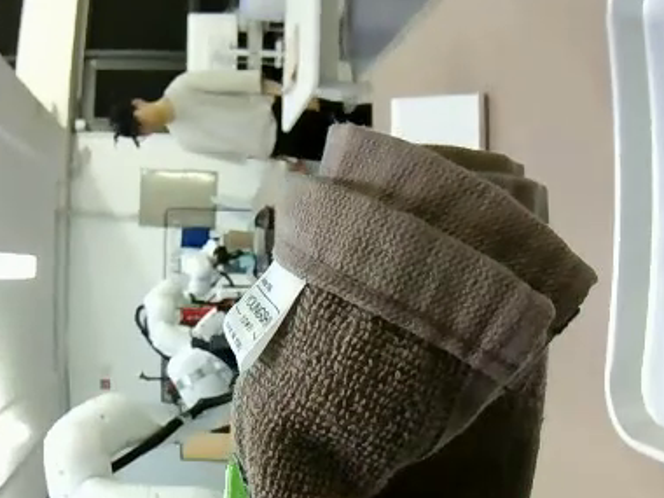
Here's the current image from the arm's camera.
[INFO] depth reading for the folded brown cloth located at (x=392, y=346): 10.6 centimetres
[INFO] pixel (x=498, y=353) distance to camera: 10.6 centimetres
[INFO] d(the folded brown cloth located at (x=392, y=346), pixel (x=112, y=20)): 633.9 centimetres
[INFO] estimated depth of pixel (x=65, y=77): 541.7 centimetres
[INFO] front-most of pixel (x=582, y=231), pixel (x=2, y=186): pixel (x=582, y=231)
